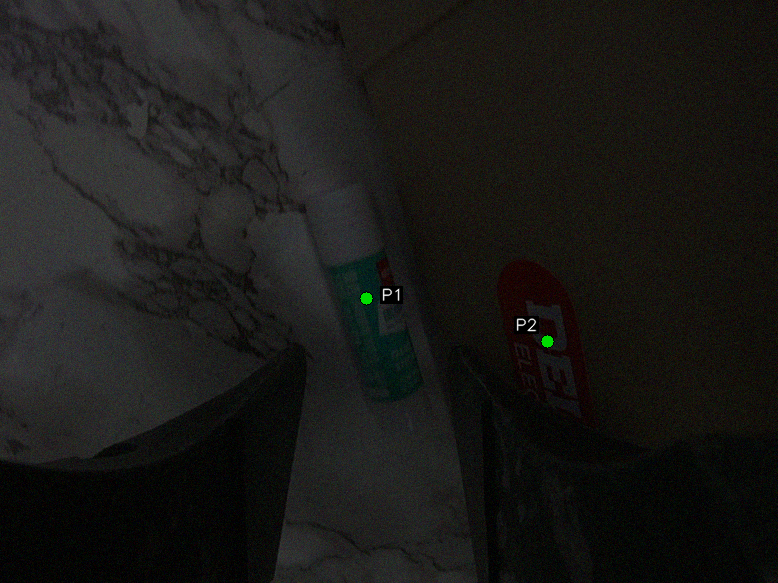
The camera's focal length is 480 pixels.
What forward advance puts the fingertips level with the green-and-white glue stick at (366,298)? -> 1.1 centimetres.
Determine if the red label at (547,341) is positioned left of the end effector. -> No.
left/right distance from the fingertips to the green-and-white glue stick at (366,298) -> 0.2 centimetres to the left.
